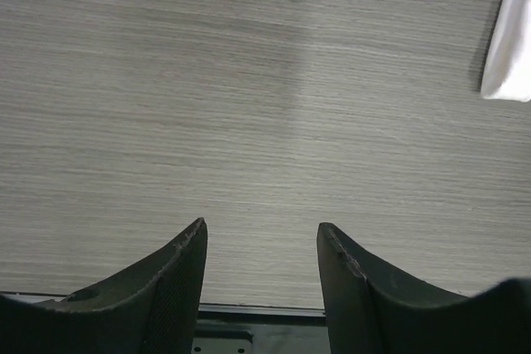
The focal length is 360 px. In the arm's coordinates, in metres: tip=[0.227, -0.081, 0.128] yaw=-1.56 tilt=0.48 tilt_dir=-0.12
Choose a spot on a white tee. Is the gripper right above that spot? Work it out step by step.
White tee: pixel (529, 44)
Going straight down, the gripper lands at: (255, 144)
Error right in the picture ≈ 0.174 m
Error up in the picture ≈ 0.068 m
Picture right, in the arm's axes = (cos(yaw), sin(yaw)) = (cos(-1.56), sin(-1.56)) = (0.011, -1.000)
Picture up, in the arm's axes = (-sin(yaw), cos(yaw)) = (1.000, 0.011)
Move = error right * picture right + error up * picture up = 0.174 * (0.011, -1.000) + 0.068 * (1.000, 0.011) = (0.070, -0.173) m
New position = tip + move = (0.227, -0.081) + (0.070, -0.173) = (0.297, -0.254) m
Length of the move = sqrt(0.070^2 + (-0.173)^2) = 0.187 m
Lined up (within 0.02 m)? 0.187 >= 0.02, so no
